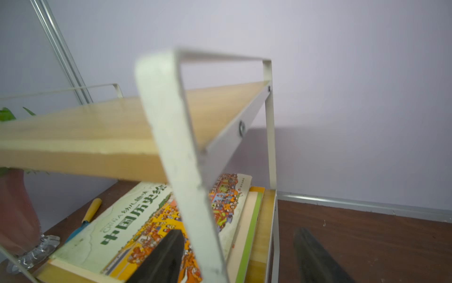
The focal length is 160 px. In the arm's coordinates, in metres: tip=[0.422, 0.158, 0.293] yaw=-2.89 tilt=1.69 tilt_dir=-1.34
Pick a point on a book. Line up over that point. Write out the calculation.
Book: pixel (109, 250)
Where the gripper would land: below the picture
Offset right in the picture ≈ -0.177 m
Offset up in the picture ≈ 0.082 m
Picture right, in the arm's axes = (cos(yaw), sin(yaw)) = (cos(-2.89), sin(-2.89)) = (-0.969, -0.249)
Picture up, in the arm's axes = (-sin(yaw), cos(yaw)) = (0.249, -0.969)
Move = offset right × picture right + offset up × picture up = -0.177 × (-0.969, -0.249) + 0.082 × (0.249, -0.969) = (0.192, -0.035) m
New position = tip + move = (0.422, 0.158) + (0.192, -0.035) = (0.614, 0.123) m
Length of the move = √(0.192² + (-0.035)²) = 0.195 m
Lined up before the move (within 0.02 m)? 0.195 ≥ 0.02, so no
